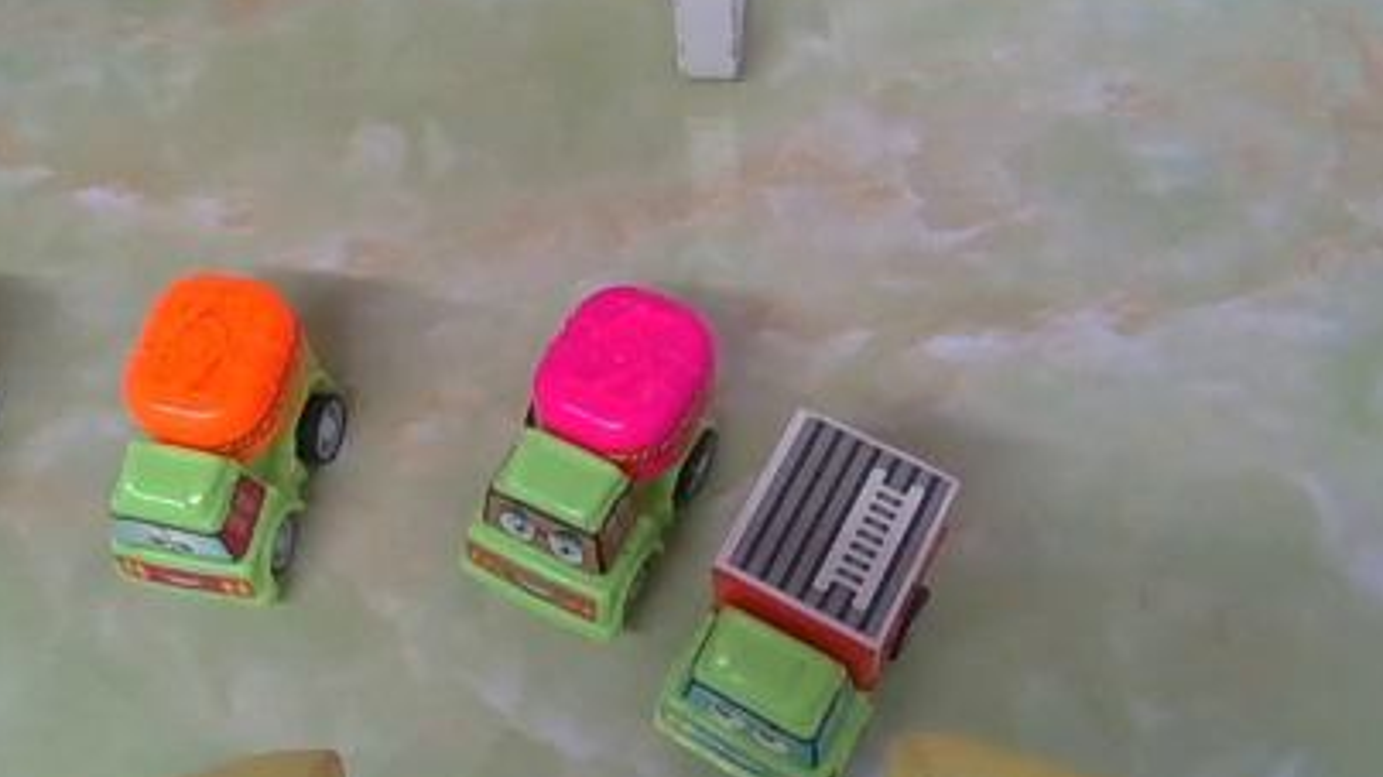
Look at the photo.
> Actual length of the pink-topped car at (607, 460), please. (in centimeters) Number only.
5.6
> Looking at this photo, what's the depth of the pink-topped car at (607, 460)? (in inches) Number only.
8.2
